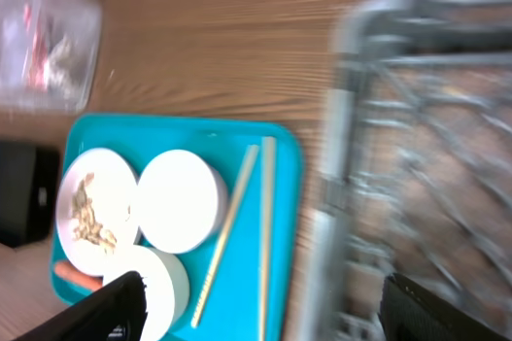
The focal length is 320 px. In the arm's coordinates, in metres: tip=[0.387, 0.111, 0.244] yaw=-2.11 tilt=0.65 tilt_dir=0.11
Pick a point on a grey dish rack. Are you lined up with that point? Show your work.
Grey dish rack: pixel (447, 204)
Where the gripper would land if lowered straight down: (363, 225)
Offset right in the image ≈ 0.074 m
Offset up in the image ≈ 0.022 m
Image right, in the arm's axes = (cos(yaw), sin(yaw)) = (cos(-2.11), sin(-2.11)) = (-0.513, -0.858)
Image up, in the arm's axes = (-sin(yaw), cos(yaw)) = (0.858, -0.513)
Move = offset right × image right + offset up × image up = 0.074 × (-0.513, -0.858) + 0.022 × (0.858, -0.513) = (-0.019, -0.075) m
Goal = tip + move = (0.387, 0.111) + (-0.019, -0.075) = (0.368, 0.036) m
Distance to move = √((-0.019)² + (-0.075)²) = 0.077 m
Lined up (within 0.02 m)? 0.077 ≥ 0.02, so no
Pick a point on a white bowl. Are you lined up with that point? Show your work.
White bowl: pixel (111, 190)
Where the gripper would land if lowered straight down: (363, 225)
Offset right in the image ≈ -0.364 m
Offset up in the image ≈ 0.033 m
Image right, in the arm's axes = (cos(yaw), sin(yaw)) = (cos(-2.11), sin(-2.11)) = (-0.513, -0.858)
Image up, in the arm's axes = (-sin(yaw), cos(yaw)) = (0.858, -0.513)
Move = offset right × image right + offset up × image up = -0.364 × (-0.513, -0.858) + 0.033 × (0.858, -0.513) = (0.215, 0.295) m
Goal = tip + move = (0.387, 0.111) + (0.215, 0.295) = (0.602, 0.406) m
Distance to move = √(0.215² + 0.295²) = 0.365 m
Lined up (within 0.02 m)? 0.365 ≥ 0.02, so no
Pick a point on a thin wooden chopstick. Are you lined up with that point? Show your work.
Thin wooden chopstick: pixel (253, 150)
Where the gripper would land if lowered straight down: (363, 225)
Offset right in the image ≈ -0.128 m
Offset up in the image ≈ 0.084 m
Image right, in the arm's axes = (cos(yaw), sin(yaw)) = (cos(-2.11), sin(-2.11)) = (-0.513, -0.858)
Image up, in the arm's axes = (-sin(yaw), cos(yaw)) = (0.858, -0.513)
Move = offset right × image right + offset up × image up = -0.128 × (-0.513, -0.858) + 0.084 × (0.858, -0.513) = (0.138, 0.067) m
Goal = tip + move = (0.387, 0.111) + (0.138, 0.067) = (0.525, 0.178) m
Distance to move = √(0.138² + 0.067²) = 0.153 m
Lined up (within 0.02 m)? 0.153 ≥ 0.02, so no
